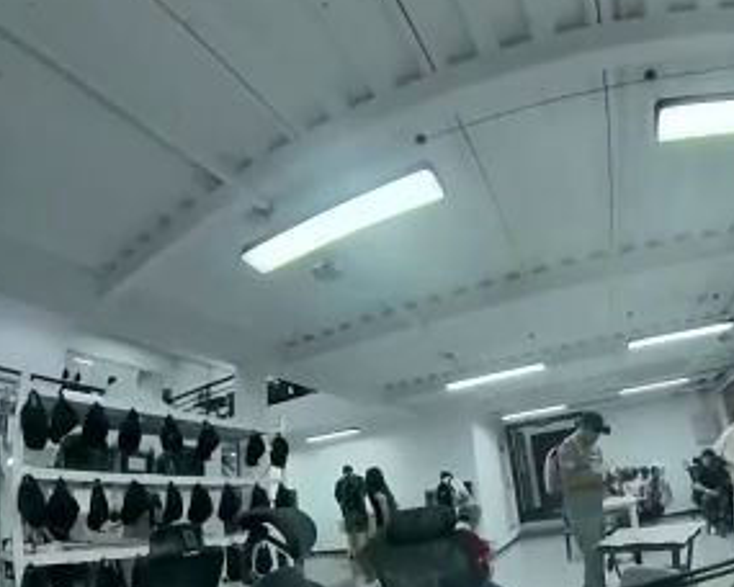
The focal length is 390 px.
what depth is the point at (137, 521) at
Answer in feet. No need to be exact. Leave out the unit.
7
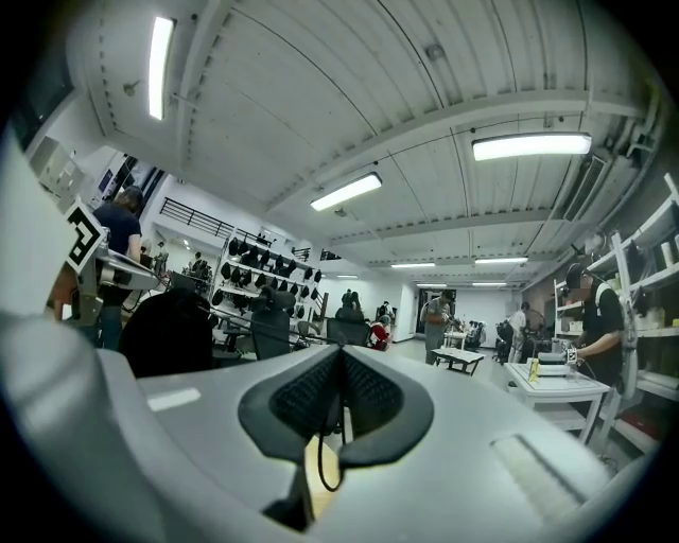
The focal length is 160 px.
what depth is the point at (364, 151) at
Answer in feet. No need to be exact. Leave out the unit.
5
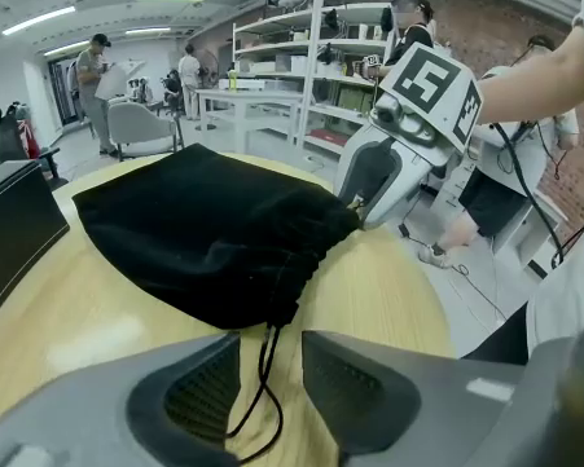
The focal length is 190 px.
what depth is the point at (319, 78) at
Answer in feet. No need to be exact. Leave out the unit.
7
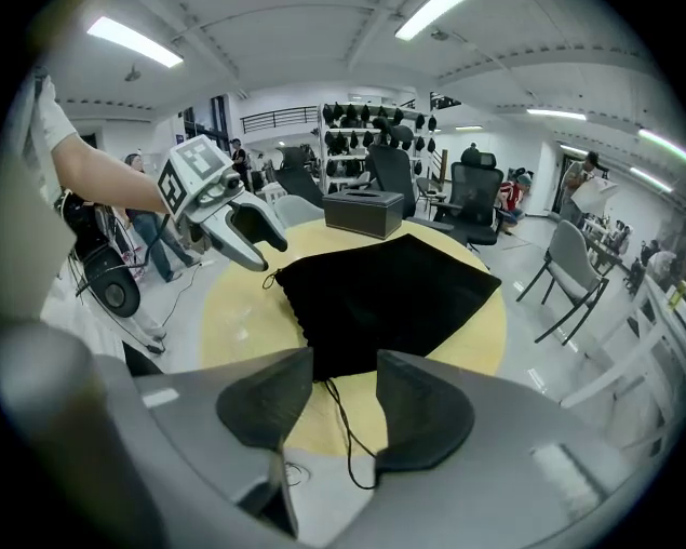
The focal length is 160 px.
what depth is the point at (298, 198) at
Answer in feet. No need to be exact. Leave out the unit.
3
